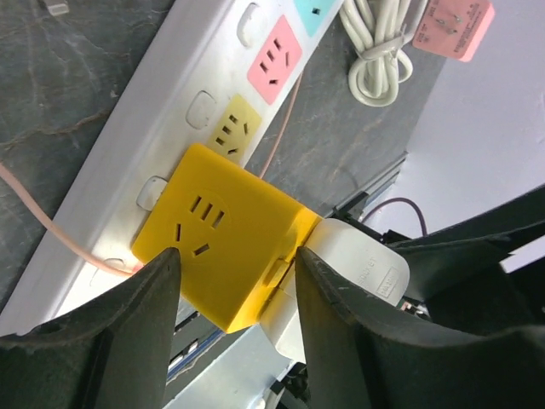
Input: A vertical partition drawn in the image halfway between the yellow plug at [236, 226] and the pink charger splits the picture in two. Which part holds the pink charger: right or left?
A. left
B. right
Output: B. right
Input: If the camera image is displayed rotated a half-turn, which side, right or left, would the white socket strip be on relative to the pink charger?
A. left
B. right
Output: B. right
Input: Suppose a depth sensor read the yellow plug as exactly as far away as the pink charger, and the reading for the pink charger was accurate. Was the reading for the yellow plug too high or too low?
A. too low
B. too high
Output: B. too high
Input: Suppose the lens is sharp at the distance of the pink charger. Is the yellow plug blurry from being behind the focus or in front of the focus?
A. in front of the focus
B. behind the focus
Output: A. in front of the focus
